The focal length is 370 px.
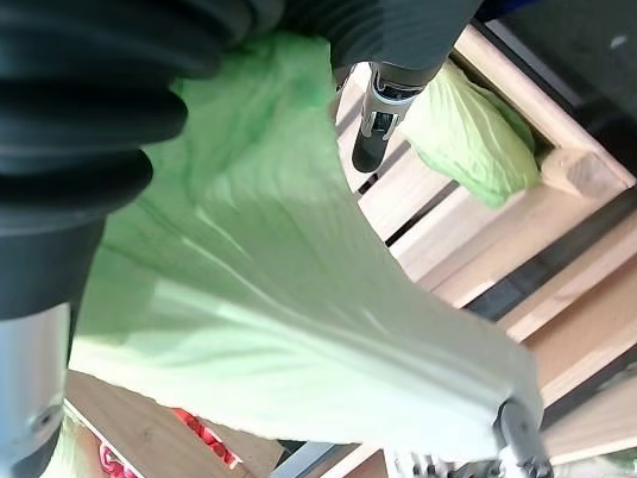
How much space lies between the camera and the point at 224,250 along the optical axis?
90mm

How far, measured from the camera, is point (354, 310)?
0.12m

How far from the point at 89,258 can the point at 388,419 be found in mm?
111

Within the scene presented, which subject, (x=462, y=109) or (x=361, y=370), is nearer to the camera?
(x=361, y=370)

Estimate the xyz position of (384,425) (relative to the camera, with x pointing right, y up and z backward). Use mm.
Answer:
(23, -66, -132)

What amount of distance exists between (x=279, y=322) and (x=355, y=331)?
0.03 metres

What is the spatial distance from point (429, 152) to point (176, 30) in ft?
1.40

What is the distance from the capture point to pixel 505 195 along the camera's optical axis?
17.08 inches

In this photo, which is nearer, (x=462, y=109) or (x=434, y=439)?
(x=434, y=439)

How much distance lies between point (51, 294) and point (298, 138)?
0.07 metres

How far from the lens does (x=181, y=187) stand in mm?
86

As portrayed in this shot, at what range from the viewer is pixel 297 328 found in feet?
0.34

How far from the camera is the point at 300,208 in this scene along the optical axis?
0.336 ft

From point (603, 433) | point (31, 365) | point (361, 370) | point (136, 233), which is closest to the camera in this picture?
point (31, 365)

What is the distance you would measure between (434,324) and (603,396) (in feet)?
1.19

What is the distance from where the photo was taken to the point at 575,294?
0.39 m

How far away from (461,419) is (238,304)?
0.10 meters

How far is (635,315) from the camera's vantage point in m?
0.36

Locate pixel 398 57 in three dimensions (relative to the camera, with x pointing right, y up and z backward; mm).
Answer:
(20, 45, -102)

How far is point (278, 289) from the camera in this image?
0.10 metres

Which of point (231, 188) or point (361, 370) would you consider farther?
point (361, 370)

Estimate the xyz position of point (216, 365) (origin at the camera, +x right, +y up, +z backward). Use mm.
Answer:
(-27, -34, -98)

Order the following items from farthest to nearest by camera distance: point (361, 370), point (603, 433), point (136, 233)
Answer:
point (603, 433)
point (361, 370)
point (136, 233)
